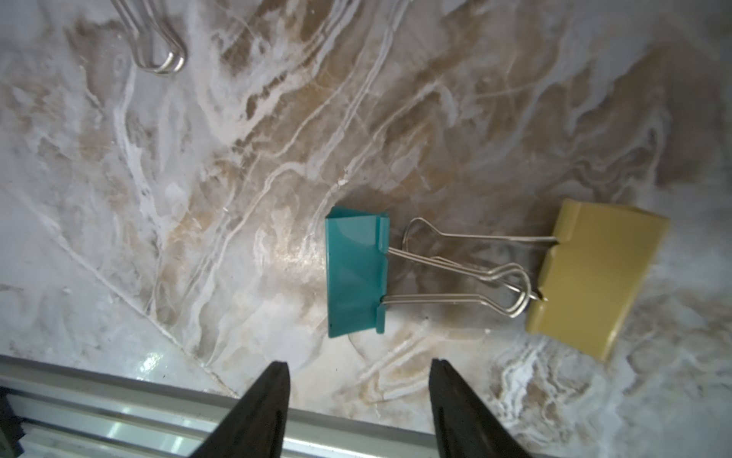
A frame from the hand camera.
So how long's the teal clip @ (354, 273)?
=> around 0.050 meters
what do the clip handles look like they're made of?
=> They look like bent, shiny metal wire.
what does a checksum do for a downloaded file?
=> It lets you check that the file wasn't corrupted or changed by comparing a computed value to the expected one.
For a two-finger grasp, how wide is the teal clip @ (354, 273)?
=> around 0.025 meters
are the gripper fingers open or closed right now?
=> Open, with a gap between them
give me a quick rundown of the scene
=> Two binder clips, one teal and one yellow, lie on a marbled surface with their wire handles overlapping. Part of another wire loop shows at the top left. Two dark gripper fingers reach in from the bottom, in front of a metallic rail-like edge.
